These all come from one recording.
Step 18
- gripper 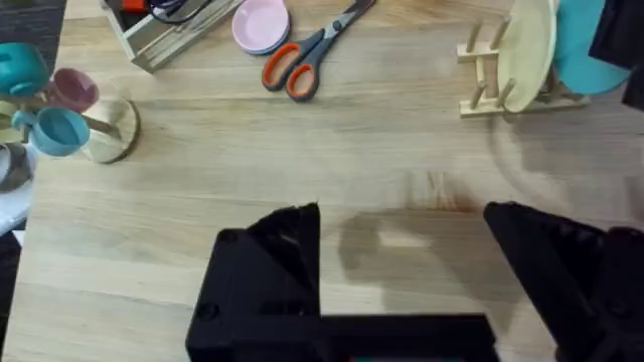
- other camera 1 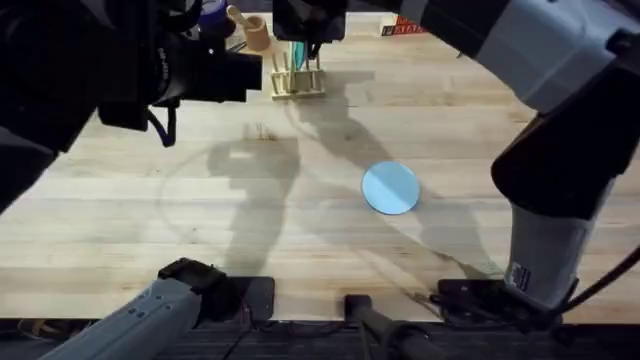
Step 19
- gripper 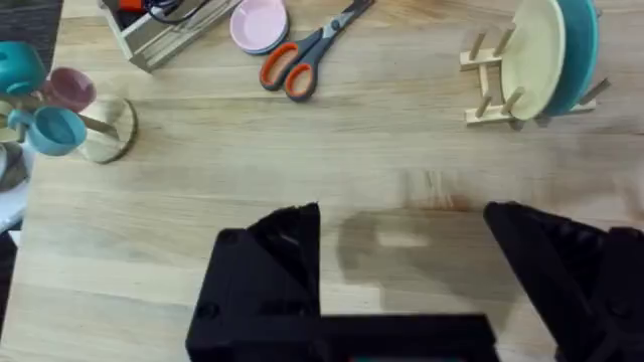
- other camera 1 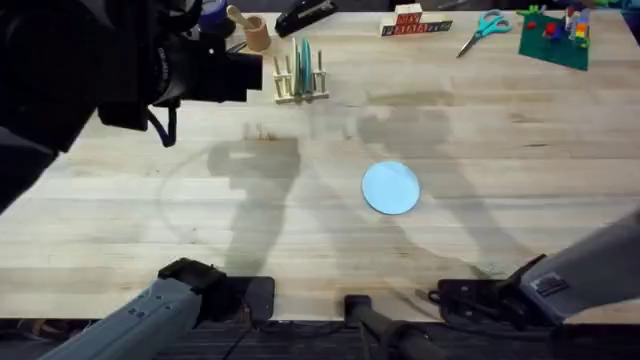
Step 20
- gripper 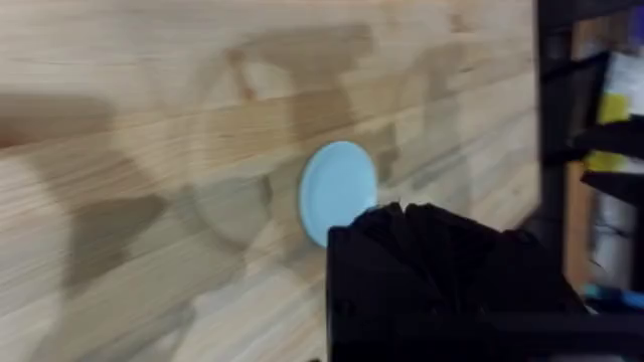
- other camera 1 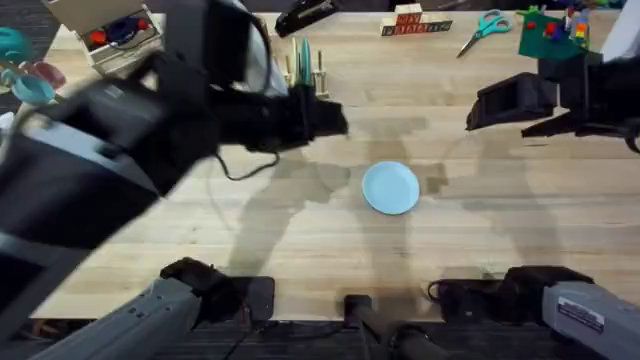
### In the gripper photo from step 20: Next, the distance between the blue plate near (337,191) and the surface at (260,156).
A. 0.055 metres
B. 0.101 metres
B. 0.101 metres

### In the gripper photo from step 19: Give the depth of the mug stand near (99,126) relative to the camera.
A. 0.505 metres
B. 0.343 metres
A. 0.505 metres

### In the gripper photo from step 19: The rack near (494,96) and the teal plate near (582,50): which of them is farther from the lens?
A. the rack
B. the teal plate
A. the rack

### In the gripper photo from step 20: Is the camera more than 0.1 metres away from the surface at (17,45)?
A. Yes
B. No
A. Yes

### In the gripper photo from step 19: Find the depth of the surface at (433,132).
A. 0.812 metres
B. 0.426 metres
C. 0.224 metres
B. 0.426 metres

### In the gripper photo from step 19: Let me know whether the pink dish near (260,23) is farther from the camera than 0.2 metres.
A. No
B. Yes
B. Yes

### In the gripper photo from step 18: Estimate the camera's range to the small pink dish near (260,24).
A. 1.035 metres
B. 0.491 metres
B. 0.491 metres

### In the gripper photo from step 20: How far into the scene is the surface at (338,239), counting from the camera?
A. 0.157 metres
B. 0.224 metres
A. 0.157 metres

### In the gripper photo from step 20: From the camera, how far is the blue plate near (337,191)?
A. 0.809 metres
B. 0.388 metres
B. 0.388 metres

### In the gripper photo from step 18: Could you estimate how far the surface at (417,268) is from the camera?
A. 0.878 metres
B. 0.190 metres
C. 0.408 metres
C. 0.408 metres

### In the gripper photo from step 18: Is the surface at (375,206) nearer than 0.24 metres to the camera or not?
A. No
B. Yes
A. No

